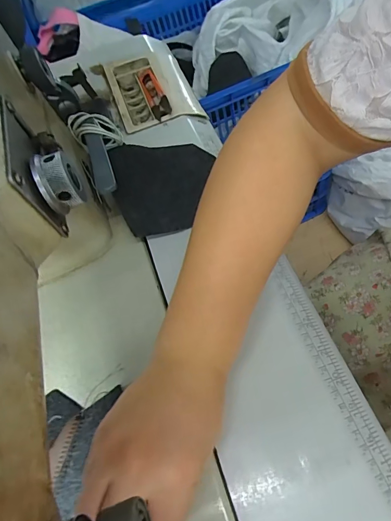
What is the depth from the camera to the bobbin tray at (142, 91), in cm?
50.0
